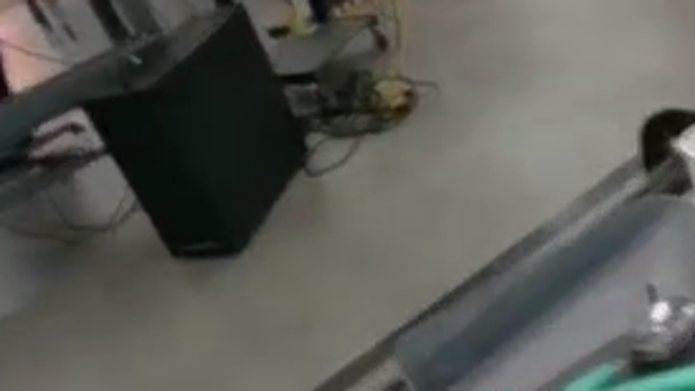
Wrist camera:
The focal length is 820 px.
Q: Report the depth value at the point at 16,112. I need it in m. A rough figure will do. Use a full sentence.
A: In camera coordinates, the point at 16,112 has a depth of 2.6 meters.
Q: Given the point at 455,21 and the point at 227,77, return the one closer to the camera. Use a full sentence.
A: From the camera's viewpoint, the closer of the point at 455,21 and the point at 227,77 is the point at 227,77.
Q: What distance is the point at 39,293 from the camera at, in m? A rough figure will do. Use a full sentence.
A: Seen from the camera, the point at 39,293 lies at a depth of 2.8 meters.
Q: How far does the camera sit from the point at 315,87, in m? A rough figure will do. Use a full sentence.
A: Measured from the camera, the point at 315,87 is 3.3 meters away.
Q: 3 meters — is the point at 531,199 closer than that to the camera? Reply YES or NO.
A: YES
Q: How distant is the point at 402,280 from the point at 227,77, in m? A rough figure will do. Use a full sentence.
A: The segment joining the point at 227,77 and the point at 402,280 has a length of 0.9 meters.
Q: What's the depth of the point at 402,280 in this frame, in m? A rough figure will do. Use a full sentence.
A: Along the camera's viewing axis, the point at 402,280 is 2.2 meters out.
